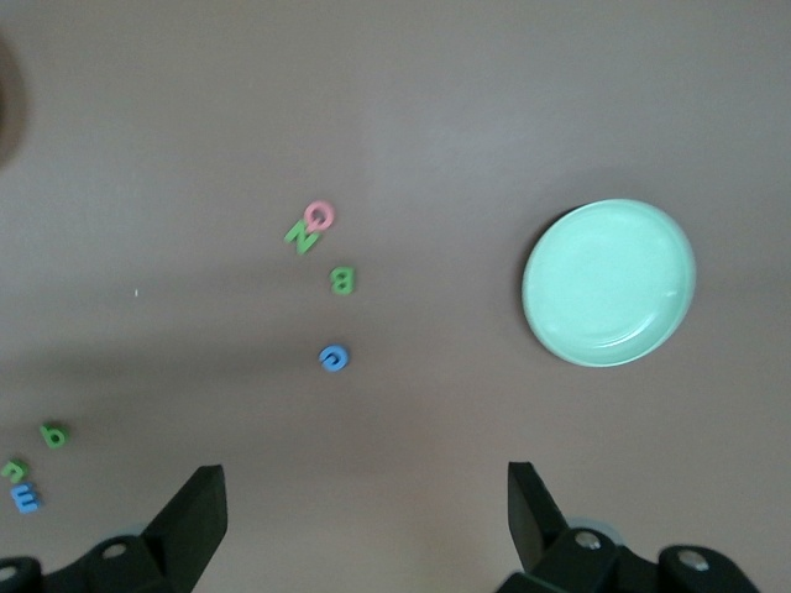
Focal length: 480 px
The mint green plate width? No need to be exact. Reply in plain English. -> Close to 20 centimeters.
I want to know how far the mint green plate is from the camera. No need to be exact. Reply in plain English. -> Roughly 58 centimeters.
